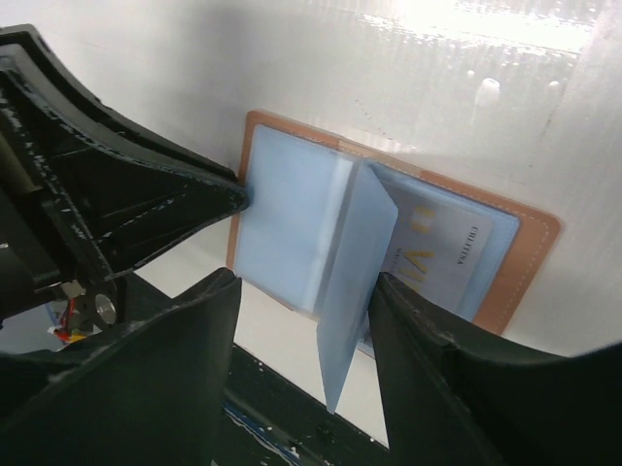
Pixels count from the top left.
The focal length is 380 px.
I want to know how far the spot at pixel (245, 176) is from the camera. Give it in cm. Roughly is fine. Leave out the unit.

22

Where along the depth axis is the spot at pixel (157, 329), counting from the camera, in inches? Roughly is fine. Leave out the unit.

3

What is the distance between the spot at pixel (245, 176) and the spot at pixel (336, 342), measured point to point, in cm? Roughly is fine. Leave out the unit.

11

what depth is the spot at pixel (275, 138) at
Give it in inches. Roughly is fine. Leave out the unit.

8

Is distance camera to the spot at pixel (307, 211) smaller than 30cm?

yes

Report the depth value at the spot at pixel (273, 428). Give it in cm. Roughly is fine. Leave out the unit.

27

